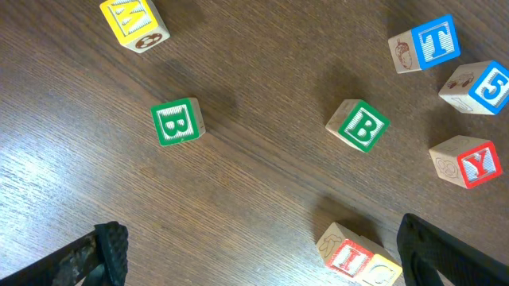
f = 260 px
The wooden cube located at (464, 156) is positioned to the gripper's right.
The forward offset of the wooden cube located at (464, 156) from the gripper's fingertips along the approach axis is ten centimetres.
